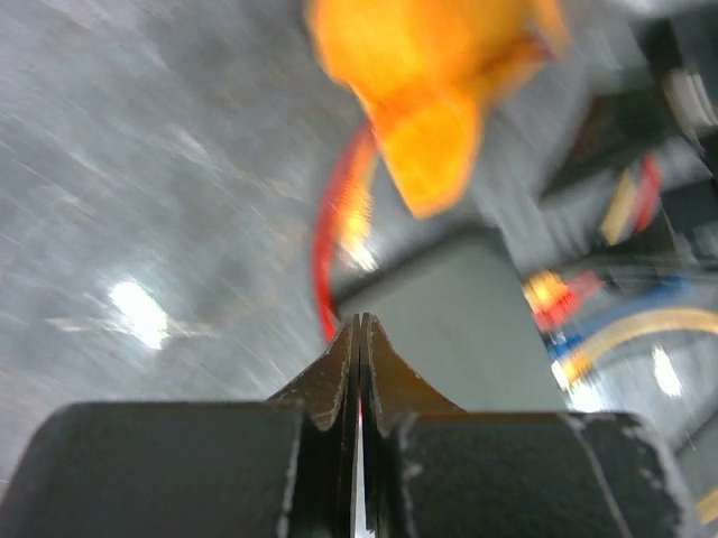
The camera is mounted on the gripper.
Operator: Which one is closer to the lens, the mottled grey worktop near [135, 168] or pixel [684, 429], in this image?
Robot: The mottled grey worktop near [135, 168].
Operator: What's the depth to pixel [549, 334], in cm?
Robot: Approximately 28.1 centimetres.
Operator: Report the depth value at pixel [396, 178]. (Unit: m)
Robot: Approximately 0.235 metres.
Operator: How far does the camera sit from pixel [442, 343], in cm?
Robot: Approximately 23.4 centimetres.
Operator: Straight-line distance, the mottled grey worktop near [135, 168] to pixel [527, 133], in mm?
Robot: Approximately 217 millimetres.
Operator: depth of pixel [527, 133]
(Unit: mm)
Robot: Approximately 266 millimetres.
